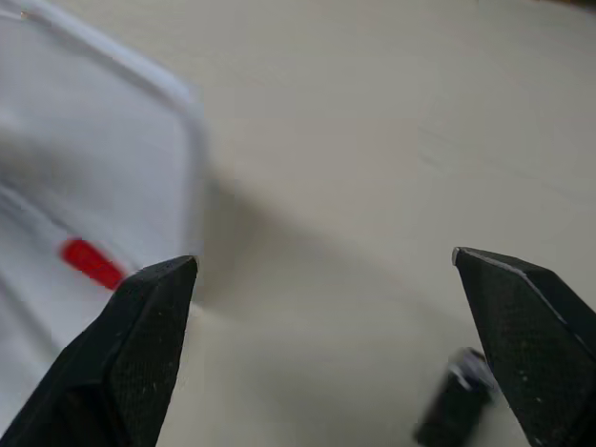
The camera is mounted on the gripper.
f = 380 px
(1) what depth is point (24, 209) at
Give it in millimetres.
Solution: 181 millimetres.
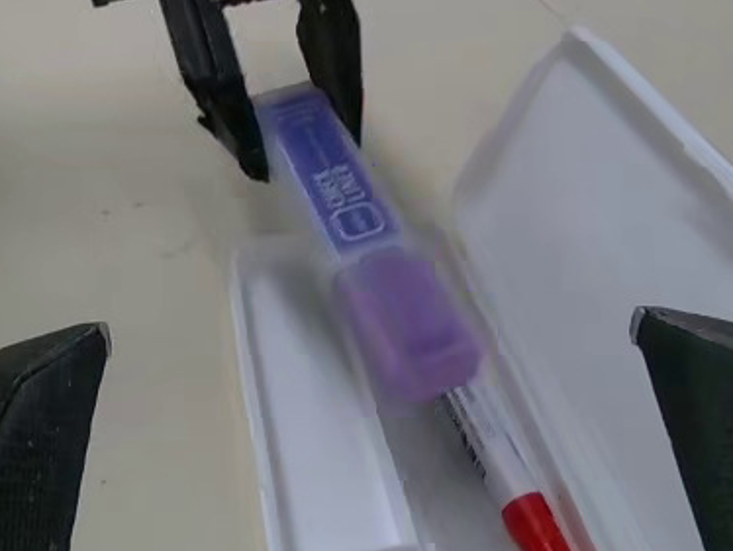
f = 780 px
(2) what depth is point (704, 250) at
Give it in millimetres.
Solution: 213 millimetres.
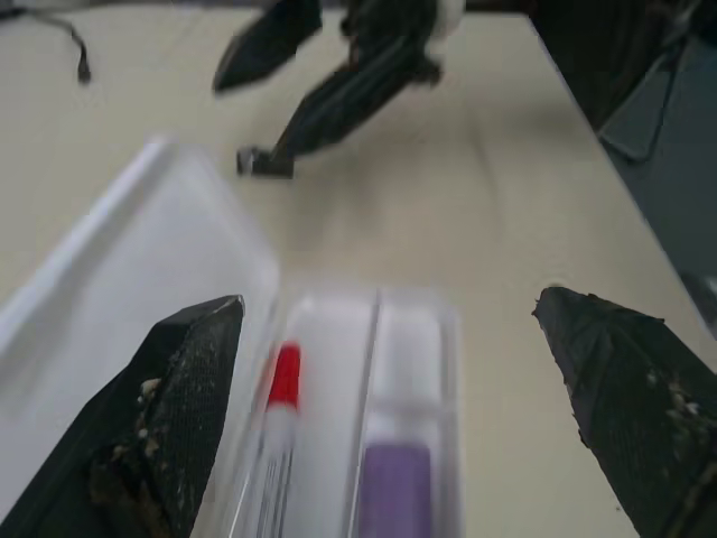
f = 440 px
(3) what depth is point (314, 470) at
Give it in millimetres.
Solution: 183 millimetres.
